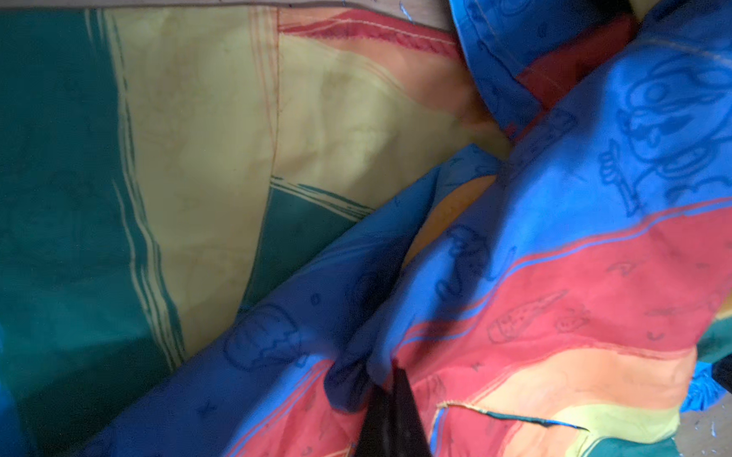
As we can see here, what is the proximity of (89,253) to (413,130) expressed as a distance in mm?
139

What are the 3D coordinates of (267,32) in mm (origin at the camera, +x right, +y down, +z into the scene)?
(-40, -75, 114)

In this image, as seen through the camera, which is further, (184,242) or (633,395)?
(633,395)

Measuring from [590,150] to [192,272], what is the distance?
0.152 m

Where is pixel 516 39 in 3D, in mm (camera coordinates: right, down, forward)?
(76, -89, 134)

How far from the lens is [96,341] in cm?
11.2

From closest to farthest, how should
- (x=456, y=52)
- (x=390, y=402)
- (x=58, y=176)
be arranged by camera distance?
(x=390, y=402) → (x=58, y=176) → (x=456, y=52)

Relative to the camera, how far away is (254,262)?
12.3 cm

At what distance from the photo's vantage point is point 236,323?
112 mm

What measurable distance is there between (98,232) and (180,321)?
43mm

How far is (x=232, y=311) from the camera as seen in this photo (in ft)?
0.404

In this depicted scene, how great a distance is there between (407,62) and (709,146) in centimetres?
11.0

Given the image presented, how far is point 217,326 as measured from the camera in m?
0.122

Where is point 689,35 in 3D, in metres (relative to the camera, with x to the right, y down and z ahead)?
(0.104, -0.058, 0.083)

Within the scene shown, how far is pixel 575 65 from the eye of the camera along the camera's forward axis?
132mm

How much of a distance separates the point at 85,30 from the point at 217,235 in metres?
0.083

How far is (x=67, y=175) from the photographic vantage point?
10.6cm

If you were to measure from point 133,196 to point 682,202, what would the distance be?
0.629 ft

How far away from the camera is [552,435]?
0.503 feet

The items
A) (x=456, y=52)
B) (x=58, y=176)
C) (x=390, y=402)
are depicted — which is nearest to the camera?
(x=390, y=402)

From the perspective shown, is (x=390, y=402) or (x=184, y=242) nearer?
(x=390, y=402)

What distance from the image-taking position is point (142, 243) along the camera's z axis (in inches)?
4.43

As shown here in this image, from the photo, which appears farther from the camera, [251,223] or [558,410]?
[558,410]
